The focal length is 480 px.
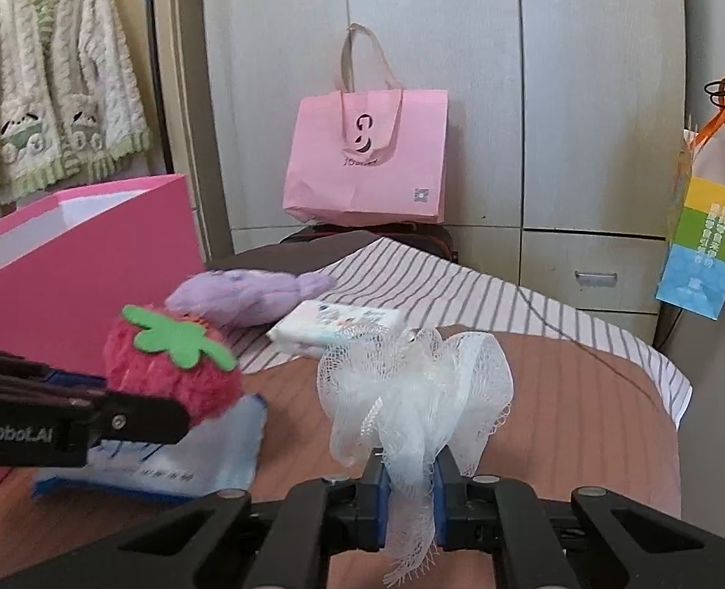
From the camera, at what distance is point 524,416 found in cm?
24.8

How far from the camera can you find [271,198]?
1132 mm

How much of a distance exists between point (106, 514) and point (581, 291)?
3.435ft

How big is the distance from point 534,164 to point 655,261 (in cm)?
35.6

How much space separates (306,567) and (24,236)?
51.4cm

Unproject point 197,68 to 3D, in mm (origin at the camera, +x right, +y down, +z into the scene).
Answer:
(-473, -647, 1215)

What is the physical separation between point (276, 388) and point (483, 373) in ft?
0.571

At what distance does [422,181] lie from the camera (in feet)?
2.852

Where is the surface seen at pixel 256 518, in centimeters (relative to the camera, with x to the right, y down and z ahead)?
(-2.1, 4.2, 8.3)

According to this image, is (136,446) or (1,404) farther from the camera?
(136,446)

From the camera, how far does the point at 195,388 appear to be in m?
0.192

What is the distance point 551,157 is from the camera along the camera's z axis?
3.037 ft

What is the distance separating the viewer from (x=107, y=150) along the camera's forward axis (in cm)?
112.4

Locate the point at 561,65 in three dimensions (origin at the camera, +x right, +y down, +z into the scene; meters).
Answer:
(0.382, -0.472, 0.840)

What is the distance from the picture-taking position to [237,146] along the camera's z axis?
1.097m

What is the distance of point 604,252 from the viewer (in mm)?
976

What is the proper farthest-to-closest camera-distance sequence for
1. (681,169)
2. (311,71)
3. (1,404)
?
1. (311,71)
2. (681,169)
3. (1,404)

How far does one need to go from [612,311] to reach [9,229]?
1139mm

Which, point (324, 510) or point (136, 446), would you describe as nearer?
point (324, 510)

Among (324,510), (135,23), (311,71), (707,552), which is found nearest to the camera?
(707,552)

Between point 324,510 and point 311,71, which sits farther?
point 311,71

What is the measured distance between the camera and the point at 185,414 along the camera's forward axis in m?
0.185

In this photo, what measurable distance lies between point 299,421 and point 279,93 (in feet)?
3.070
